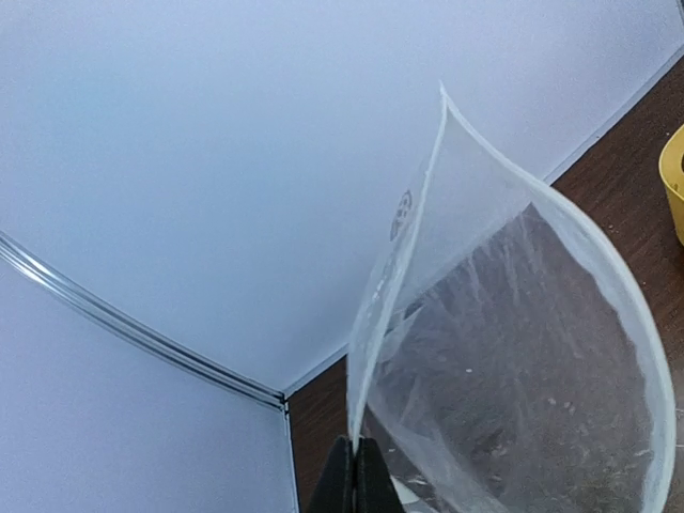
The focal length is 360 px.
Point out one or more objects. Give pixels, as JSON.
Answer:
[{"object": "clear bag", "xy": [513, 353]}]

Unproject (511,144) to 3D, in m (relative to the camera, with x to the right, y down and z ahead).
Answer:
(0.248, -0.190, 0.498)

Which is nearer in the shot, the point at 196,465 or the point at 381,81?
the point at 381,81

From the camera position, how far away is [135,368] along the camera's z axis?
53.7 cm

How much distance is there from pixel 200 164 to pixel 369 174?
0.24m

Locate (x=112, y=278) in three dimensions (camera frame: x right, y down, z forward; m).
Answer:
(-0.407, 0.018, 0.522)

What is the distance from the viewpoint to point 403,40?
39.7 centimetres

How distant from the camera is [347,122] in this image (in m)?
0.45

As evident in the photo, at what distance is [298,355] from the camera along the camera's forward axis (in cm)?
68.0

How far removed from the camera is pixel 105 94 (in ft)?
1.20

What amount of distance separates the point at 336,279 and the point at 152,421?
1.297 feet

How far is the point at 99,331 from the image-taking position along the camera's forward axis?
521 mm

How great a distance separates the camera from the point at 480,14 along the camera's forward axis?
38.3 cm

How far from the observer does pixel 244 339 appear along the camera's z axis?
63.8 centimetres

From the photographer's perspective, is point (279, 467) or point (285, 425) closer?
point (279, 467)

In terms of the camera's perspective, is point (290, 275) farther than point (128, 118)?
Yes

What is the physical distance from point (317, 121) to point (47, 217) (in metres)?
0.46

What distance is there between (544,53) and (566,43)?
0.05 m
